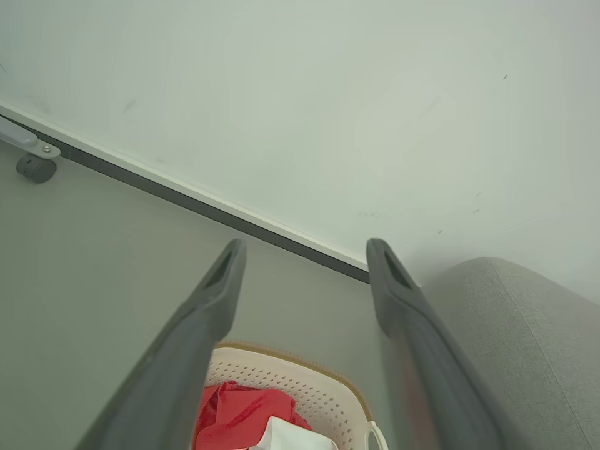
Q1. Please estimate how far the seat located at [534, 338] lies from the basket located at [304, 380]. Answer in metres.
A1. 0.391 metres

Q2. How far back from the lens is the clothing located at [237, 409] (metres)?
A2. 0.424 metres

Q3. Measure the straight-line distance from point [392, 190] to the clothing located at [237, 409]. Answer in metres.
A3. 0.535 metres

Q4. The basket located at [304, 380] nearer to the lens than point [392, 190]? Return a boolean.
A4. True

